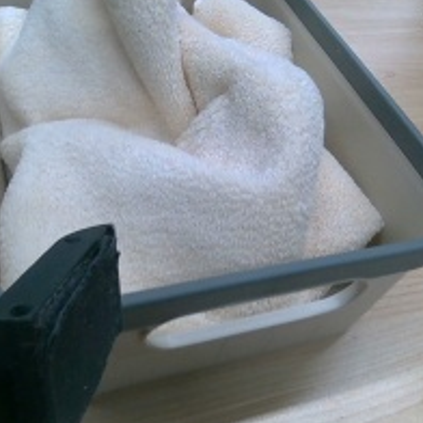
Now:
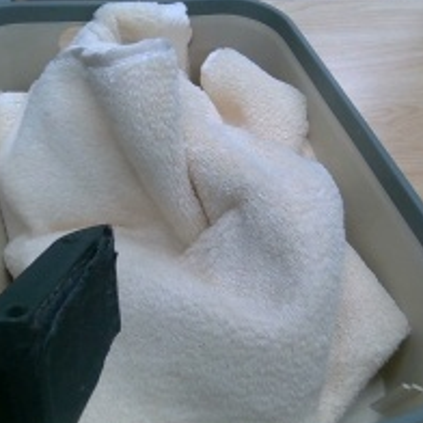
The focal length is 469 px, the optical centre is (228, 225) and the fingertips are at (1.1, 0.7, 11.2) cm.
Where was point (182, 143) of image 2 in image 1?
[177, 34]
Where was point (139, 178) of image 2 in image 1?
[135, 68]
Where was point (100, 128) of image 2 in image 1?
[100, 26]
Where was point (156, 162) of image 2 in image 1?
[152, 46]
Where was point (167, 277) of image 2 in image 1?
[158, 148]
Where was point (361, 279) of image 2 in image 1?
[339, 177]
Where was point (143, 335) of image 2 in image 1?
[134, 196]
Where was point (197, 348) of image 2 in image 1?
[185, 203]
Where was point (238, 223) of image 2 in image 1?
[226, 104]
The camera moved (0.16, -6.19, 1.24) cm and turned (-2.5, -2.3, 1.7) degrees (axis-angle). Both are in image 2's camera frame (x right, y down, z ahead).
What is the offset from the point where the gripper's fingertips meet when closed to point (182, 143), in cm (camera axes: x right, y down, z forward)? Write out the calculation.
In image 1: (177, 34)
Lens distortion: small
With the camera's turn undone = (177, 34) rotated by (2.5, 2.3, -1.7) degrees = (189, 12)
Disparity in y = 12 - 143 = -131 px
Pixels from centre = 12 - 225 = -213 px
Depth = (focal length * move down - pixels from centre * move ahead) / disparity = (469 * (-6.19) - (-213) * 1.24) / (-131) = (-2903.11 - (-264.12)) / (-131) = -2638.99 / (-131) = 20.1 cm
Right of the camera = (x - centre x) * depth / focal length = (182 - 228) * 20.1 / 469 = -2.0 cm
Down from the camera = (y - centre y) * depth / focal length = (143 - 225) * 20.1 / 469 = -3.5 cm
Offset = (right, down, depth) - fingertips = (-2.0, -3.5, 20.1) - (1.1, 0.7, 11.2) = (-3.1, -4.2, 8.9) cm
Would the fingertips close on that exact spot? no
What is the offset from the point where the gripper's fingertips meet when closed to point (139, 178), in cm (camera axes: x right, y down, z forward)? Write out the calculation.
In image 1: (135, 68)
Lens distortion: small
With the camera's turn undone = (135, 68) rotated by (2.5, 2.3, -1.7) degrees = (148, 49)
Disparity in y = 49 - 178 = -129 px
Pixels from centre = 49 - 225 = -176 px
Depth = (focal length * move down - pixels from centre * move ahead) / disparity = (469 * (-6.19) - (-176) * 1.24) / (-129) = (-2903.11 - (-218.24)) / (-129) = -2684.87 / (-129) = 20.8 cm
Right of the camera = (x - centre x) * depth / focal length = (139 - 228) * 20.8 / 469 = -3.9 cm
Down from the camera = (y - centre y) * depth / focal length = (178 - 225) * 20.8 / 469 = -2.1 cm
Offset = (right, down, depth) - fingertips = (-3.9, -2.1, 20.8) - (1.1, 0.7, 11.2) = (-5.0, -2.8, 9.6) cm
Would the fingertips close on that exact spot? no
